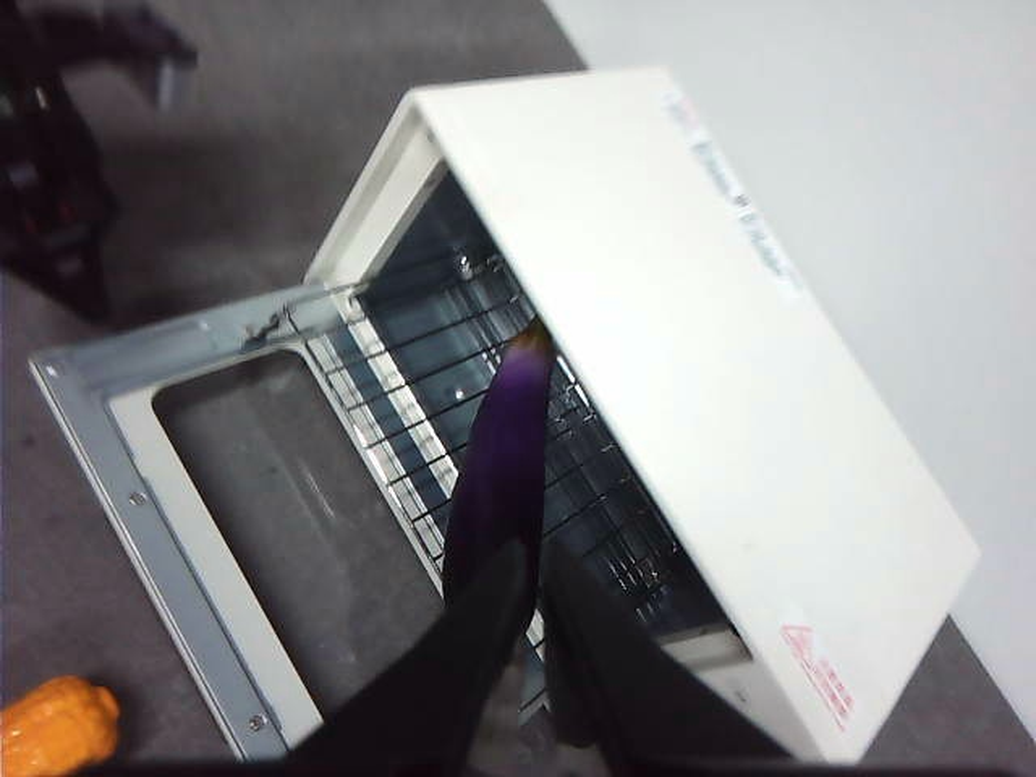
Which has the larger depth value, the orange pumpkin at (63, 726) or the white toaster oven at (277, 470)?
white toaster oven
